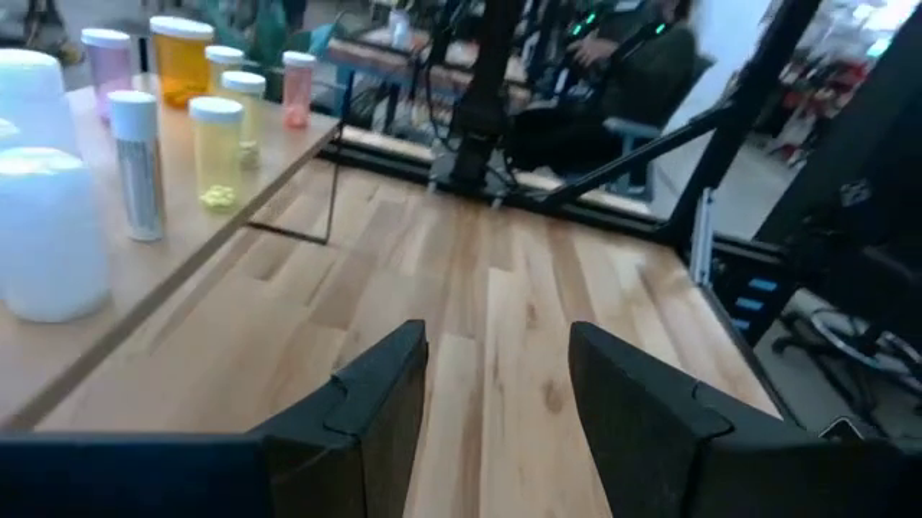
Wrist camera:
If both were the same real size, which would look bigger in the photo: the white cap located at x=170, y=26 or the yellow bottle located at x=216, y=112?

the yellow bottle

To set a cup down as far from the yellow bottle located at x=216, y=112 as possible, which side of the image should it go on, left or right?

right

For an observer way out past the yellow bottle located at x=216, y=112 and the white cap located at x=170, y=26, facing the camera, which would be the background object, the white cap located at x=170, y=26 or the yellow bottle located at x=216, y=112?

the yellow bottle

